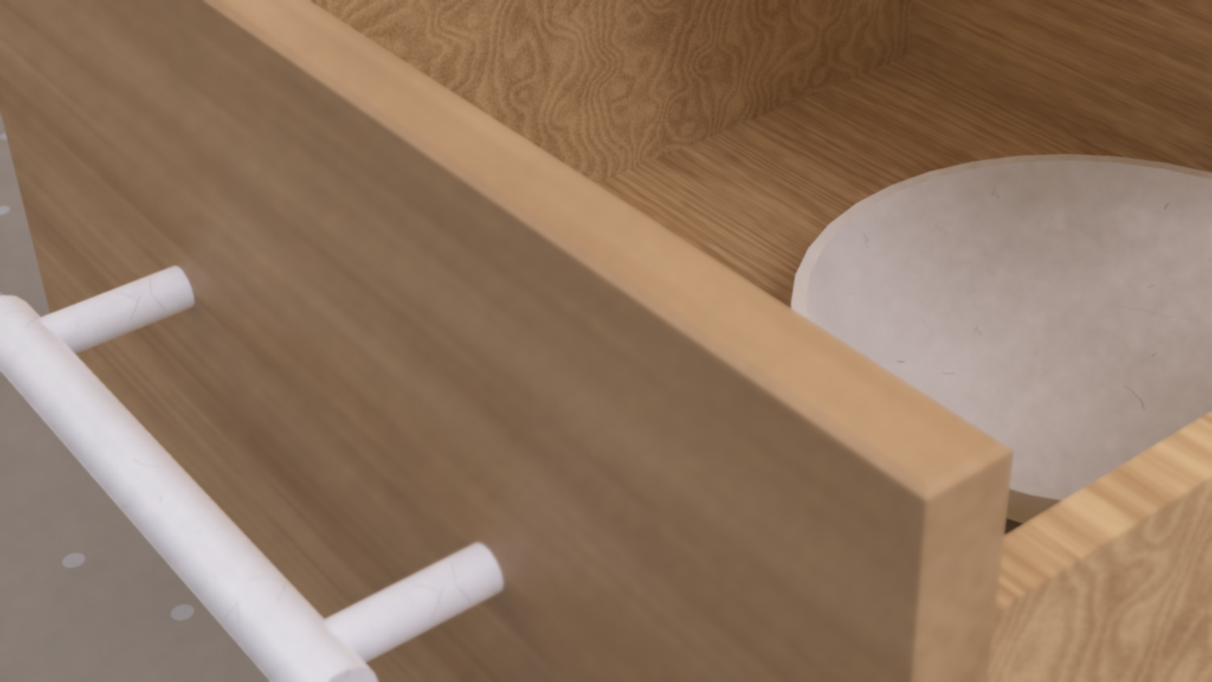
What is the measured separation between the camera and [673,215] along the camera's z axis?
0.478 meters

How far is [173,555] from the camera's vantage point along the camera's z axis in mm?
275

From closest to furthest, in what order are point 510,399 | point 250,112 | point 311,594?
1. point 510,399
2. point 250,112
3. point 311,594

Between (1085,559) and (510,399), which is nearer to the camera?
(1085,559)

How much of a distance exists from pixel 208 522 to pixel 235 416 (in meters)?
0.068

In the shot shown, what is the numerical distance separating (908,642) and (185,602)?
0.433m

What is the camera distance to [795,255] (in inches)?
18.15

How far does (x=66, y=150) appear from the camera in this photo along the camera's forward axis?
36.4 centimetres

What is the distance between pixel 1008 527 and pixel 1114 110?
160 millimetres

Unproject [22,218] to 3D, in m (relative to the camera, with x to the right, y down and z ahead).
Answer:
(-0.243, -0.051, 0.787)

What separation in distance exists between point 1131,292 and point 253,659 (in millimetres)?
245

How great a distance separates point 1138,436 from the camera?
0.392 metres

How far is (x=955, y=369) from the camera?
41.3cm

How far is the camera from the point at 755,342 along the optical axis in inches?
7.92

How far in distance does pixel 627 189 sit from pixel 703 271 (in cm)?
27.9

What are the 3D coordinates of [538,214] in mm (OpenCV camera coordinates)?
(-8, -15, 224)

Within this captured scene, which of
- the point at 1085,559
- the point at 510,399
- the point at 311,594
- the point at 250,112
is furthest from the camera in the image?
the point at 311,594

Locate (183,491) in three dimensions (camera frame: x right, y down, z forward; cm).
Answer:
(-6.3, 2.2, 28.2)

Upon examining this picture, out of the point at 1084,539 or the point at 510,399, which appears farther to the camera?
the point at 510,399

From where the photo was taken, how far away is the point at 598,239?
0.219m

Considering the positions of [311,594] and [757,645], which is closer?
[757,645]

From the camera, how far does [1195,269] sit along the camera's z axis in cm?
42.7

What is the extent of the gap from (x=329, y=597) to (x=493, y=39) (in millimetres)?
165
